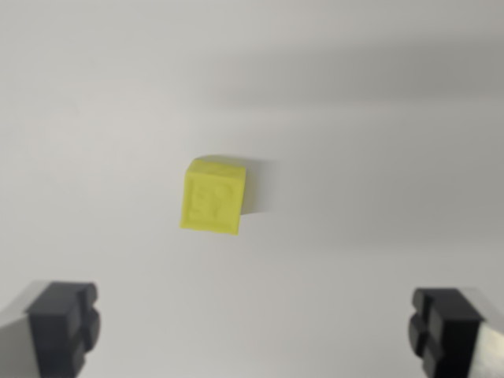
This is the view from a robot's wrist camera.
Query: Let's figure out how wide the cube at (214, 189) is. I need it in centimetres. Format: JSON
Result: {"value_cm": 5.2}
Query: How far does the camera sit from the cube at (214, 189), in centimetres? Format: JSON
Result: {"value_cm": 35.9}
